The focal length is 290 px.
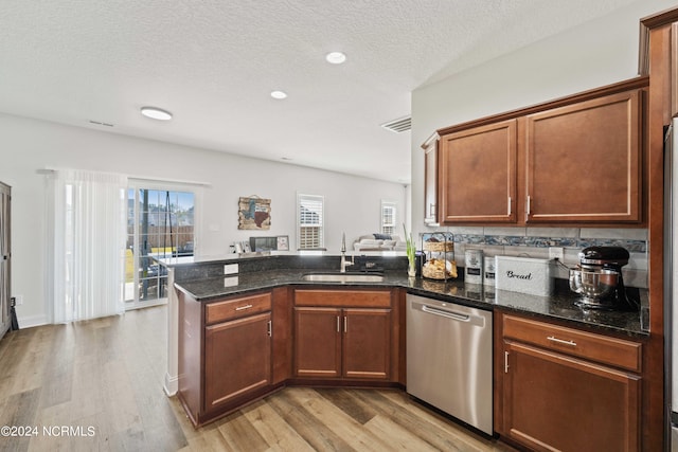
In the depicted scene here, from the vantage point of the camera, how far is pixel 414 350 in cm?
214

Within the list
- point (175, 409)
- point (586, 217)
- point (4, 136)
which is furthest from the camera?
point (4, 136)

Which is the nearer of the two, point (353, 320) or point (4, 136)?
point (353, 320)

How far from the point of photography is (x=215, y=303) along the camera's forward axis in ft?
6.33

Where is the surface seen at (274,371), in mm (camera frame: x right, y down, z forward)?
(-503, 1139, 2254)

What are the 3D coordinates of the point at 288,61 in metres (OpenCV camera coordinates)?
(-0.42, -1.37, 2.40)

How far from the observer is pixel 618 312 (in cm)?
154

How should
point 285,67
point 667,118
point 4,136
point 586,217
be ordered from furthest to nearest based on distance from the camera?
point 4,136 → point 285,67 → point 586,217 → point 667,118

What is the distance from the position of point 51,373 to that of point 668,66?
460 cm

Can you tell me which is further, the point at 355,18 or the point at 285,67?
the point at 285,67

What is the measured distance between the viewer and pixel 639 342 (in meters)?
1.29

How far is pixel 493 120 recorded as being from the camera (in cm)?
207

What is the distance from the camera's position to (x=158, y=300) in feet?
15.8

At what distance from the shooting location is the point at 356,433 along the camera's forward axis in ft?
6.09

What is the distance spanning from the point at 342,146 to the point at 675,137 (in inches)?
169

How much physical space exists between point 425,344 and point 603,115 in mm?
1785

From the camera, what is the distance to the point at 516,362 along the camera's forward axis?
1655 mm

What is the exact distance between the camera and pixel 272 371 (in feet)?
7.36

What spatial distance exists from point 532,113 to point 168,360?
10.5ft

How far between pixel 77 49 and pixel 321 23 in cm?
190

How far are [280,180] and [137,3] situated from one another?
15.3 ft

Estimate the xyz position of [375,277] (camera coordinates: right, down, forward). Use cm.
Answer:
(34, 48, 266)
